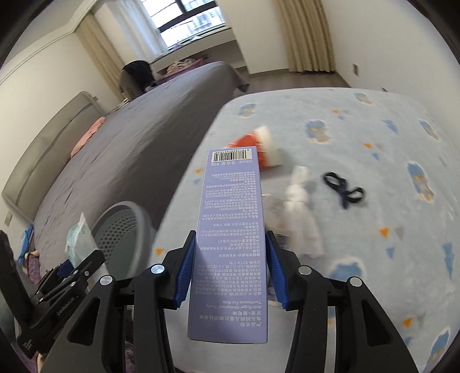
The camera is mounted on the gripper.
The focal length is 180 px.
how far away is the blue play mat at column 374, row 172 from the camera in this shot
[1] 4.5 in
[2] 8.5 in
2
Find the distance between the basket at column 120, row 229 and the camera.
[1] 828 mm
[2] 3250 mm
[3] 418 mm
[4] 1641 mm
3
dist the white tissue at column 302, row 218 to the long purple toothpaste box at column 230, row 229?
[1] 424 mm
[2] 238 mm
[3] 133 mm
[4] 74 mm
3
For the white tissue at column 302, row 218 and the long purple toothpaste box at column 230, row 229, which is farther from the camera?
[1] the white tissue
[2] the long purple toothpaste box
1
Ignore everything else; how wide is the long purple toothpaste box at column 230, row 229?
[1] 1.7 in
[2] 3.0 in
1
